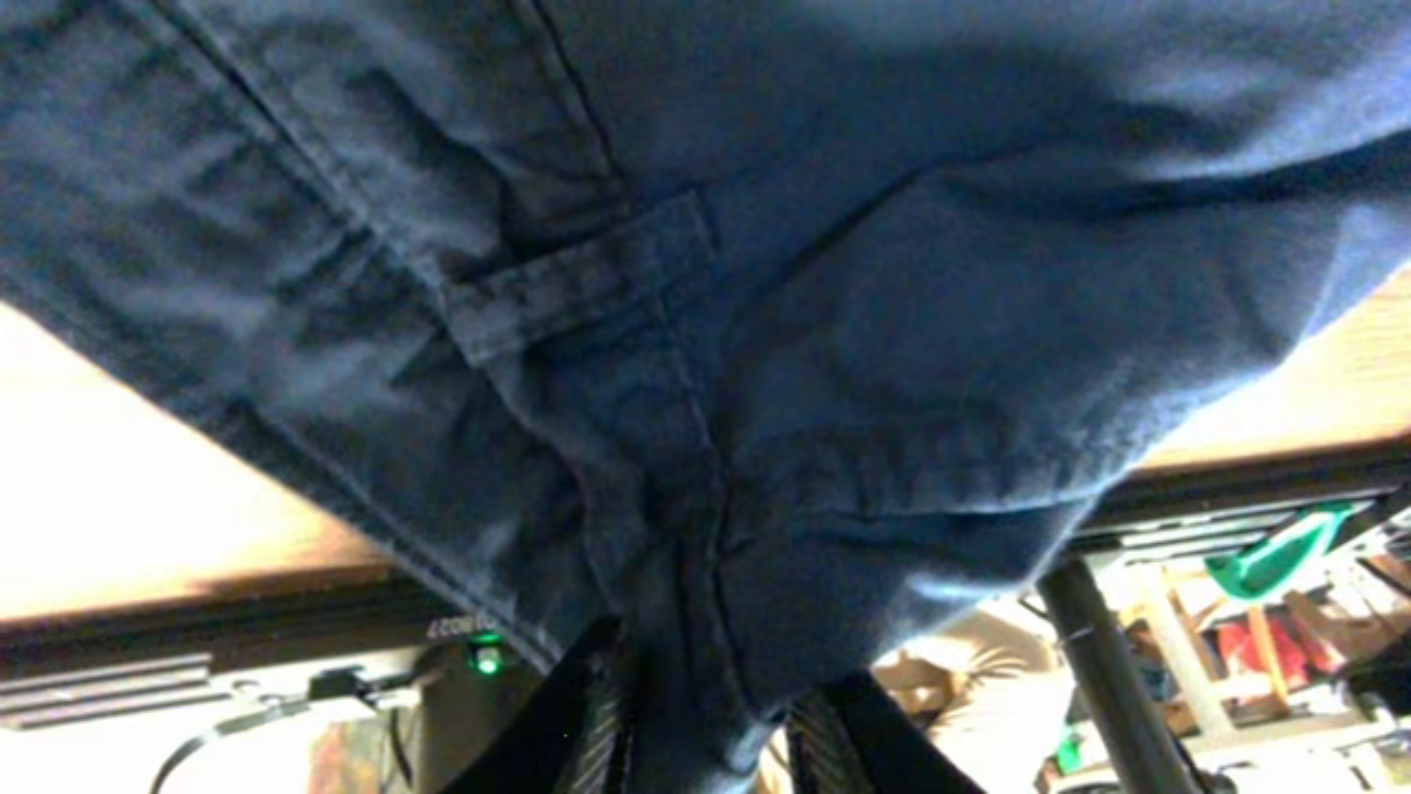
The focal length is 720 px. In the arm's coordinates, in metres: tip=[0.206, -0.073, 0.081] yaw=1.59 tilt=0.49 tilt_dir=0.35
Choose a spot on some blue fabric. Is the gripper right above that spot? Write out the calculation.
Blue fabric: at (708, 301)
Spot straight below the gripper: (641, 264)
Error right in the picture: about 0.013 m
Error up in the picture: about -0.008 m
Picture right, in the arm's axes = (cos(yaw), sin(yaw)) = (cos(1.59), sin(1.59)) = (-0.019, 1.000)
Picture up, in the arm's axes = (-sin(yaw), cos(yaw)) = (-1.000, -0.019)
Move = error right * picture right + error up * picture up = 0.013 * (-0.019, 1.000) + (-0.008) * (-1.000, -0.019) = (0.008, 0.013) m
New position = tip + move = (0.206, -0.073) + (0.008, 0.013) = (0.214, -0.060) m
Distance to move = sqrt(0.008^2 + 0.013^2) = 0.015 m
Lined up (within 0.02 m)? 0.015 < 0.02, so yes
